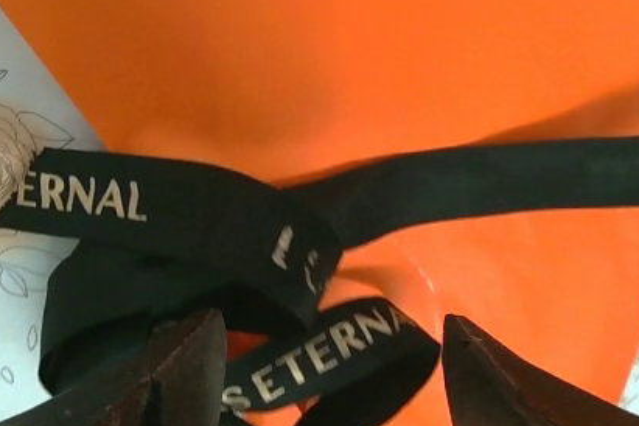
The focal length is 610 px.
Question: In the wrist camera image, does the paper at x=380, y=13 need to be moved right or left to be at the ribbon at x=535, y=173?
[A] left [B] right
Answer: B

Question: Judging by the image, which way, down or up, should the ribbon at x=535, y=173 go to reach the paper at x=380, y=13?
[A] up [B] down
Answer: A

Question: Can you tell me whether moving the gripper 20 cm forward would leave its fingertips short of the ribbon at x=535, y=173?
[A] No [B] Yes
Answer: A

